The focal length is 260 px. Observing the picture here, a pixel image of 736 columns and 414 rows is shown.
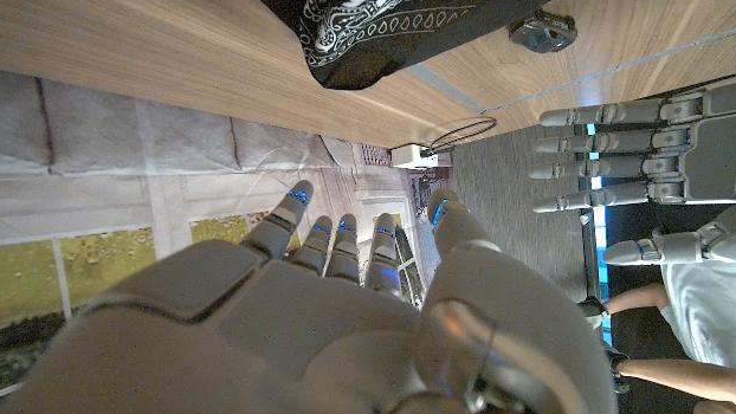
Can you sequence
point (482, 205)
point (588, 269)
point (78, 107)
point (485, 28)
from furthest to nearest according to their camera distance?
point (482, 205), point (588, 269), point (78, 107), point (485, 28)

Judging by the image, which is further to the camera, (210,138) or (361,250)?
(361,250)

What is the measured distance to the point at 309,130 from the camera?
0.520 metres

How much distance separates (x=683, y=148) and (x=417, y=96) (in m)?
0.298

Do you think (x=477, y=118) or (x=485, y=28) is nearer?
(x=485, y=28)

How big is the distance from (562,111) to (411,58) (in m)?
0.171

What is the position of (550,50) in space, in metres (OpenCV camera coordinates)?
(0.191, -0.151, 0.273)

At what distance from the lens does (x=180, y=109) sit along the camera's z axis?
38.0cm

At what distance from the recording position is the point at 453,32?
0.200m

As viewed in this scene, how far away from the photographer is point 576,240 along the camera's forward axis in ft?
5.197

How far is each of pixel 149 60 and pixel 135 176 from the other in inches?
5.34

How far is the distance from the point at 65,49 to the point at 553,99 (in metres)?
0.649

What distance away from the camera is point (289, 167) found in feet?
1.575

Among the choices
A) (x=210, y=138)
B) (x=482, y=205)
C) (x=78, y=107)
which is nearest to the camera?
(x=78, y=107)

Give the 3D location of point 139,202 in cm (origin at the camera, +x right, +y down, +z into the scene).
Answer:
(-28.1, -0.4, 33.5)

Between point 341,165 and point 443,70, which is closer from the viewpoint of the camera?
point 443,70

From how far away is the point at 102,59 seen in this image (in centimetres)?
26.7

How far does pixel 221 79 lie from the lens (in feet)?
1.049

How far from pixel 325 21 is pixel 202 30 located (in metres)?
0.129

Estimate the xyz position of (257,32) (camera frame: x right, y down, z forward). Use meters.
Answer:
(-0.100, -0.146, 0.248)

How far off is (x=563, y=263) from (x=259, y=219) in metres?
1.884

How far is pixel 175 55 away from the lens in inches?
10.57

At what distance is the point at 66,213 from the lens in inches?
11.54
